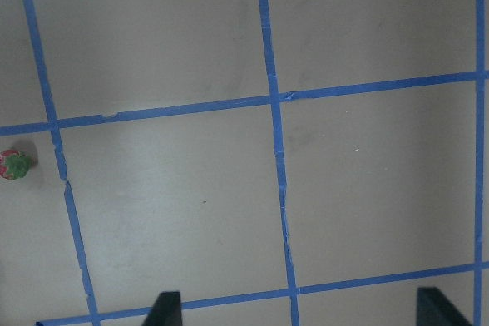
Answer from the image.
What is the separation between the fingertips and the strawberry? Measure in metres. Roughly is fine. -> Close to 0.37 metres.
